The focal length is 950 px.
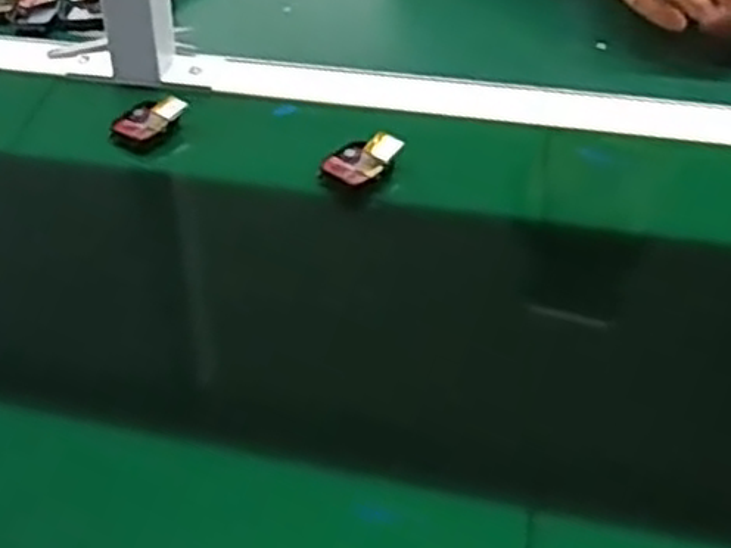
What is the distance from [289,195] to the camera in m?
0.833

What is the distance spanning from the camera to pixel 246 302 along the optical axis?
2.860ft

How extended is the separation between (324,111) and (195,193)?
16.8 centimetres

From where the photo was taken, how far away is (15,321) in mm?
800

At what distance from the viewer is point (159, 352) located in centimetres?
86.7

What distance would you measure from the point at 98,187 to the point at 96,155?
87mm

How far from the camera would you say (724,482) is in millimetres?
873

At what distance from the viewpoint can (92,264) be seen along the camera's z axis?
0.803 metres

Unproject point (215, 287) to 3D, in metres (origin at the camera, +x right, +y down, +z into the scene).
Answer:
(-0.137, 0.013, 0.859)

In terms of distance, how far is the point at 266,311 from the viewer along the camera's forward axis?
0.881 m

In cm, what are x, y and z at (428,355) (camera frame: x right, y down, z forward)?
(5.8, 7.9, 94.4)

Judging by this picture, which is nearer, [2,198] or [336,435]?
[2,198]

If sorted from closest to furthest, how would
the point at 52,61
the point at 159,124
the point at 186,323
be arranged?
the point at 159,124 < the point at 52,61 < the point at 186,323

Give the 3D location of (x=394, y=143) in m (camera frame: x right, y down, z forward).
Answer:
(0.018, -0.086, 0.631)

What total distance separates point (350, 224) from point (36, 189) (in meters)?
0.280

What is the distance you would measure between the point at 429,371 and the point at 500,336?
0.220 m

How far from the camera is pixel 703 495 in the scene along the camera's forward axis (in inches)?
34.61

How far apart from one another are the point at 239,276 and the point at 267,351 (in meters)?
0.084

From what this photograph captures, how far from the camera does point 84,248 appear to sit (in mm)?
797

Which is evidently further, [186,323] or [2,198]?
[186,323]

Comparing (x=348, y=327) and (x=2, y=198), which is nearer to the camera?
(x=2, y=198)

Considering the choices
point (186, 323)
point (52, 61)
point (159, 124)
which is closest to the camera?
point (159, 124)

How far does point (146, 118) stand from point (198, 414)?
0.346 meters
